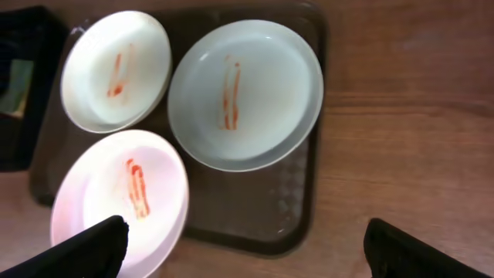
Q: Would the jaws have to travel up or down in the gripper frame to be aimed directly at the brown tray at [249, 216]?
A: down
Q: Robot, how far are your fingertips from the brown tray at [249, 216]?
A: 0.193 metres
